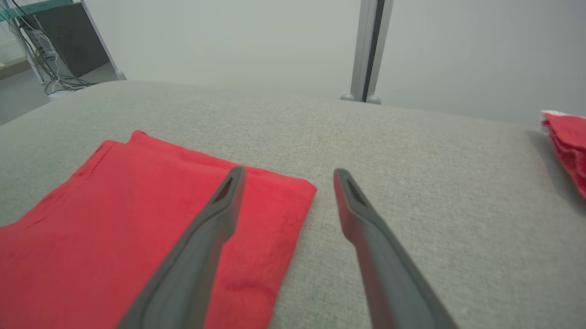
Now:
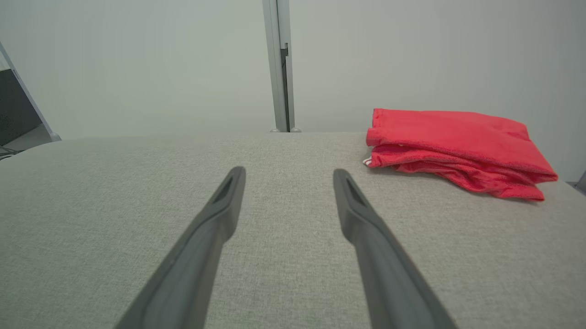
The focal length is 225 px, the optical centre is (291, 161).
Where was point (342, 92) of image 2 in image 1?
[451, 58]
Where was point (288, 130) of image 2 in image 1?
[364, 97]
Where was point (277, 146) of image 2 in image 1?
[372, 127]
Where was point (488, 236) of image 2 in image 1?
out of view
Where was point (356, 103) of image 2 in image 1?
[466, 76]
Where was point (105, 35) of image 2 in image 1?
out of view
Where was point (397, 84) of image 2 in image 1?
[536, 56]
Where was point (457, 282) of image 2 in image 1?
out of view
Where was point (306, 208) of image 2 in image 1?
[441, 253]
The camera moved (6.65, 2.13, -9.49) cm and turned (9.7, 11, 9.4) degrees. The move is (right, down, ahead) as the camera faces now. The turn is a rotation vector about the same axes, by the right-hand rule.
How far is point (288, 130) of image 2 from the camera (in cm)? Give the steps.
Same point in image 1: (364, 97)
Lens distortion: small
Corrected for the turn = (364, 97) rotated by (-9.7, -11, -9.4) degrees = (309, 131)
Disparity in x = 309 - 288 = 21 px
Pixels from centre = 309 - 291 = 18 px
Depth = (focal length × move right - pixels from centre × move ahead) / disparity = (225 × 6.65 - 18 × (-9.49)) / 21 = (1496.25 - (-170.82)) / 21 = 1667.07 / 21 = 79.4 cm
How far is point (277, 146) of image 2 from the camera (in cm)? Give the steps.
Same point in image 1: (372, 127)
Lens distortion: small
Corrected for the turn = (372, 127) rotated by (-9.7, -11, -9.4) degrees = (322, 157)
Disparity in x = 322 - 277 = 45 px
Pixels from centre = 322 - 291 = 31 px
Depth = (focal length × move right - pixels from centre × move ahead) / disparity = (225 × 6.65 - 31 × (-9.49)) / 45 = (1496.25 - (-294.19)) / 45 = 1790.44 / 45 = 39.8 cm
